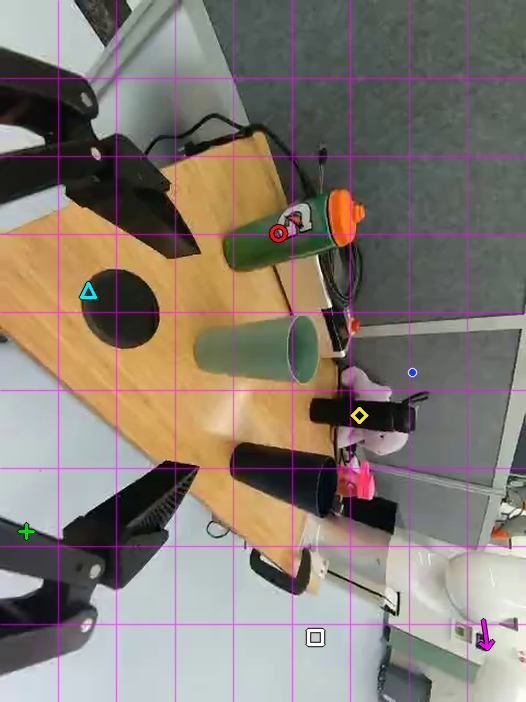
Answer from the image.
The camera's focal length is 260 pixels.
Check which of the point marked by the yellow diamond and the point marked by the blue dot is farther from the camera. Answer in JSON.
{"result": "point marked by the blue dot"}
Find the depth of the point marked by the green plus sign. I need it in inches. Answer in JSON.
{"result_in": 3.2}
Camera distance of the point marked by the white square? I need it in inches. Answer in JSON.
{"result_in": 97.5}
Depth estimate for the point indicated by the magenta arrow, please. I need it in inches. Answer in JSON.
{"result_in": 162.0}
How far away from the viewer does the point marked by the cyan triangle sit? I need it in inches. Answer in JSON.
{"result_in": 10.9}
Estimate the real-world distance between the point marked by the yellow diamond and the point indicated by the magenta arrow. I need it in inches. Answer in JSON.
{"result_in": 274.4}
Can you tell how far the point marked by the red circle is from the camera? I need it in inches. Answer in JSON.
{"result_in": 14.8}
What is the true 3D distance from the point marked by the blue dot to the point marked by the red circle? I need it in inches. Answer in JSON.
{"result_in": 27.1}
